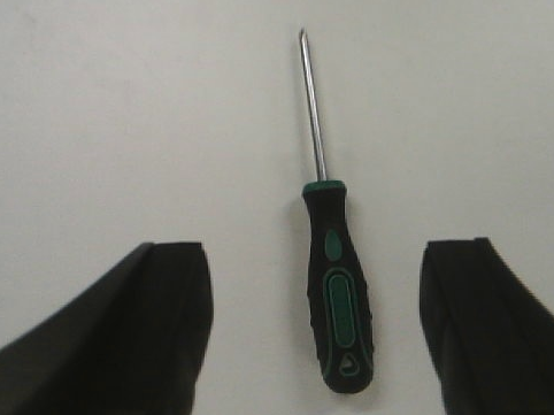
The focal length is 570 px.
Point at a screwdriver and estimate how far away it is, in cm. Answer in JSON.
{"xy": [338, 286], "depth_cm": 29.2}
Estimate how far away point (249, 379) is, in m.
0.310
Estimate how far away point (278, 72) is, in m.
0.355
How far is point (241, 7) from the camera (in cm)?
36.5
